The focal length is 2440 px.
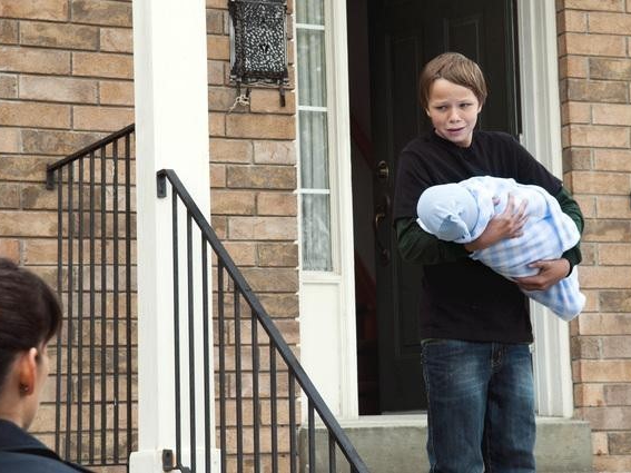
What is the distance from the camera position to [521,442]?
6.31 m

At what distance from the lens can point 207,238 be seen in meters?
6.90

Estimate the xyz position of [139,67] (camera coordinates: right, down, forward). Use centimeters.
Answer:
(-55, -53, 759)

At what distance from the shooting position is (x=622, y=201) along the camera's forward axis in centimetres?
1068

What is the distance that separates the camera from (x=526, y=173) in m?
6.53

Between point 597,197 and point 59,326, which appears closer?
point 59,326

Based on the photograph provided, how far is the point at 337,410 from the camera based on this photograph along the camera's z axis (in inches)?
401

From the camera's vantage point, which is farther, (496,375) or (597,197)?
(597,197)

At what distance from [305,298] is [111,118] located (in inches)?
52.8

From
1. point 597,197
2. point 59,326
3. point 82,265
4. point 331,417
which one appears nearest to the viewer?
point 59,326

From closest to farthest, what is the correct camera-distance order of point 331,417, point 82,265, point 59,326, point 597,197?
point 59,326, point 331,417, point 82,265, point 597,197

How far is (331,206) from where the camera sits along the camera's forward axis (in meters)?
10.5

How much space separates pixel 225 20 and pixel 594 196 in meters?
1.89

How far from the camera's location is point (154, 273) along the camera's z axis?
7.25 meters

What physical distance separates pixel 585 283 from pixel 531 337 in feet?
13.6

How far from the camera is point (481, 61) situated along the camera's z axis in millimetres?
11240

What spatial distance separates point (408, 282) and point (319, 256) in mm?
1115

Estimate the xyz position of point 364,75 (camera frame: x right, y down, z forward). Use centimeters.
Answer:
(27, -89, 1350)

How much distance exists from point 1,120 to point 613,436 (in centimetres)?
307

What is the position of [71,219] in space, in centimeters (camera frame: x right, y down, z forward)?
(-88, -6, 883)

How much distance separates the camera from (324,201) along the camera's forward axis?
1055 cm

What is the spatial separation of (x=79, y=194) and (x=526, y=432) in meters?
2.63

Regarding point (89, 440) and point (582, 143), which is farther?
point (582, 143)
